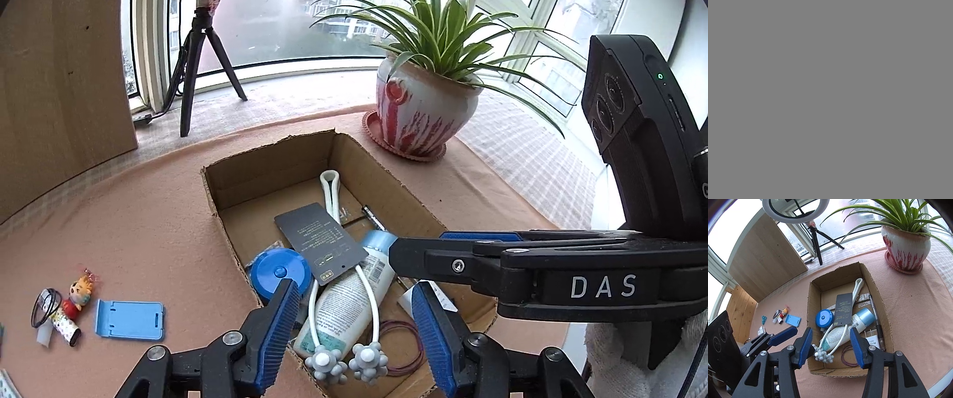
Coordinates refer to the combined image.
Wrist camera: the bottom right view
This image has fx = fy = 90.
Comparing the spot at <787, 269> and the cardboard box near <815, 290>, the more distant object is the spot at <787, 269>.
For the tube near <834, 337> versus the white massager near <858, 286>, the deeper object is the white massager.
The distance between the camera and the board near <766, 260> comes out to 37.8 centimetres.
